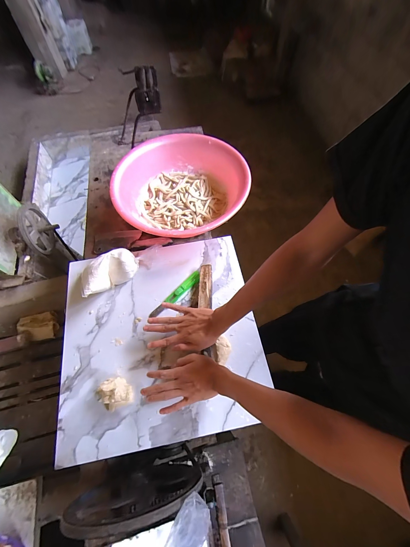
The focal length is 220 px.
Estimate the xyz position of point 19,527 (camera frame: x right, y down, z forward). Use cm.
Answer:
(-47.6, 65.0, 57.4)

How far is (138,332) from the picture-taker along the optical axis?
0.584 m

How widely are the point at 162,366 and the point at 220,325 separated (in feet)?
0.608

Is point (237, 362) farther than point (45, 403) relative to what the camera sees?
No

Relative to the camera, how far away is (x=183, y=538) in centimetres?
37.1

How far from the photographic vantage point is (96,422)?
0.500 meters

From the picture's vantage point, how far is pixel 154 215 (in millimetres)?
753

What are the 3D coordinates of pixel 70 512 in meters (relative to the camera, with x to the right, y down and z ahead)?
(-0.236, 0.418, 0.393)

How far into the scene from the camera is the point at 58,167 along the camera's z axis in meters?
2.055

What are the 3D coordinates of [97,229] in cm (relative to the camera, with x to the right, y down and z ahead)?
(-36.2, -14.9, 75.3)

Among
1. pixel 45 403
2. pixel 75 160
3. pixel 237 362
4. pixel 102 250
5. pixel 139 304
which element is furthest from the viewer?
pixel 75 160

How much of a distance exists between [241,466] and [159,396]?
0.388 meters

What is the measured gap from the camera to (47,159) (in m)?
1.982

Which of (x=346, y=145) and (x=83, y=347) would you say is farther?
(x=83, y=347)

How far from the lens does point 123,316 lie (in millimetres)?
603

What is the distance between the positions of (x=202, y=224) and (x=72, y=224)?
1.509 metres

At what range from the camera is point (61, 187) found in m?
1.986

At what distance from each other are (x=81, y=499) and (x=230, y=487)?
14.88 inches

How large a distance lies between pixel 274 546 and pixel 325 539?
0.218 m

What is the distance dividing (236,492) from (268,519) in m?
0.658

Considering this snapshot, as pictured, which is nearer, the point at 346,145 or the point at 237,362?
the point at 346,145

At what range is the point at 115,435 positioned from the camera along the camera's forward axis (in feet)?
1.602

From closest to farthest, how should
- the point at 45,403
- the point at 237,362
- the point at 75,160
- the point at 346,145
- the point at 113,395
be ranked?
the point at 346,145 → the point at 113,395 → the point at 237,362 → the point at 45,403 → the point at 75,160
